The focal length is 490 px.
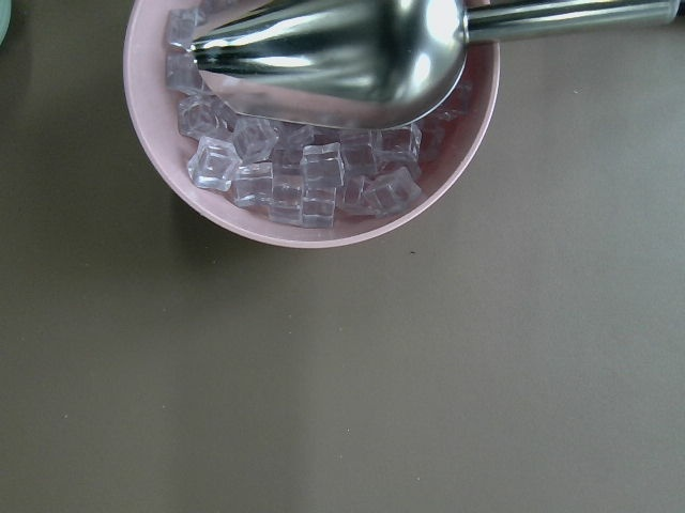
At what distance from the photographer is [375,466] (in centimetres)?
34.4

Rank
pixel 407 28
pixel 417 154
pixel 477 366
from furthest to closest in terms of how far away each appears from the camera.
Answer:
pixel 477 366 > pixel 417 154 > pixel 407 28

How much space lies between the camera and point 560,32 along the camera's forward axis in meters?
0.239

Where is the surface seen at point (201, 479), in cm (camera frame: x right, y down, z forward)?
(-9.9, 15.7, 34.6)

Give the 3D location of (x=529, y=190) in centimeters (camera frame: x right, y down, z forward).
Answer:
(13.1, -4.5, 35.0)

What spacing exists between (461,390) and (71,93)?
1.155 feet

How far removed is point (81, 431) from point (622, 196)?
1.365 ft

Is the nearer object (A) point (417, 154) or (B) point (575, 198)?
(A) point (417, 154)

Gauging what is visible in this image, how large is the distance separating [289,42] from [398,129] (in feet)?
0.256

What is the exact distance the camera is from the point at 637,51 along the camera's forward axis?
0.352m

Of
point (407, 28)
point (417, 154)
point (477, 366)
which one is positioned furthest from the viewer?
point (477, 366)

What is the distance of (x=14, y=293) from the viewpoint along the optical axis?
1.162ft

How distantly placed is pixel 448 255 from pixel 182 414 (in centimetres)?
21.8

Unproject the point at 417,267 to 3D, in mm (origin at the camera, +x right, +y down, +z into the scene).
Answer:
(52, 9, 349)

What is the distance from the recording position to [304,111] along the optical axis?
0.268m

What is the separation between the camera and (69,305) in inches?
13.90

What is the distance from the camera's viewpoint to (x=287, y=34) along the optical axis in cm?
24.4

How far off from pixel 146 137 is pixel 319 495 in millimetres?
259

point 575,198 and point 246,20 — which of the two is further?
point 575,198

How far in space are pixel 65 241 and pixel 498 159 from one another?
1.031 feet

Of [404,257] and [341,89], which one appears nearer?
[341,89]

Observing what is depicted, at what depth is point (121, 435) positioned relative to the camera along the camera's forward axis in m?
0.349

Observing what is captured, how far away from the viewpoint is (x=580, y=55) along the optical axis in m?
0.353
